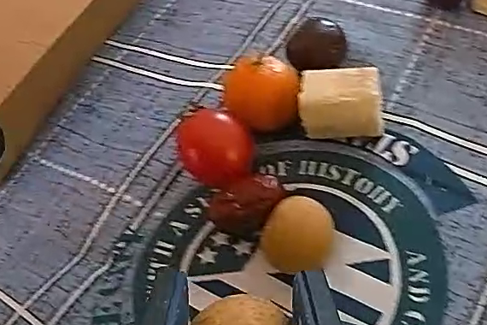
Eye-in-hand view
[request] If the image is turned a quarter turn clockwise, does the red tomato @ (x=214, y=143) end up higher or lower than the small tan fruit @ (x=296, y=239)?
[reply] higher
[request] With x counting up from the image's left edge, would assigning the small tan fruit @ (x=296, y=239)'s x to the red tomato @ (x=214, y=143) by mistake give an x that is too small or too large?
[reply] too large
